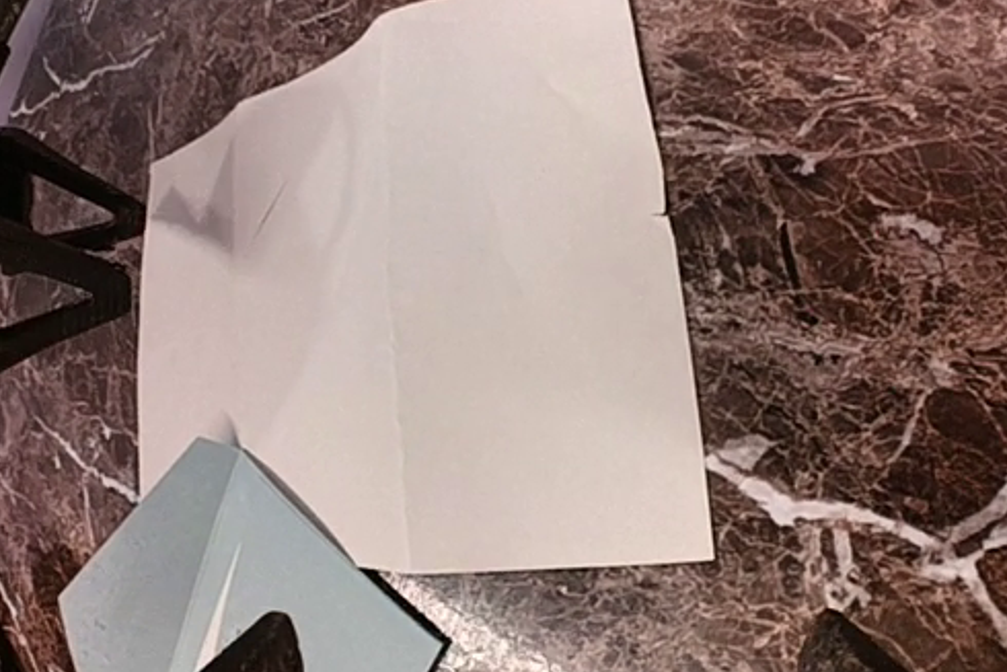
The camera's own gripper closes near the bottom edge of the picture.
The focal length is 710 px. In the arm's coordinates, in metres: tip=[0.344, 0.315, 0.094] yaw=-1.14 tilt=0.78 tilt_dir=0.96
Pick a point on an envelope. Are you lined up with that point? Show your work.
Envelope: pixel (218, 551)
Going straight down, the gripper lands at: (699, 566)
Error right in the image ≈ -0.189 m
Error up in the image ≈ -0.014 m, after correcting for the viewing angle (in raw pixels, the point is above the landing spot)
Image right, in the arm's axes = (cos(yaw), sin(yaw)) = (cos(-1.14), sin(-1.14)) = (0.418, -0.909)
Image up, in the arm's axes = (-sin(yaw), cos(yaw)) = (0.909, 0.418)
Move = error right × image right + error up × image up = -0.189 × (0.418, -0.909) + (-0.014) × (0.909, 0.418) = (-0.092, 0.166) m
Goal = tip + move = (0.344, 0.315) + (-0.092, 0.166) = (0.252, 0.481) m
Distance to move = √((-0.092)² + 0.166²) = 0.190 m
Lined up (within 0.02 m)? 0.190 ≥ 0.02, so no
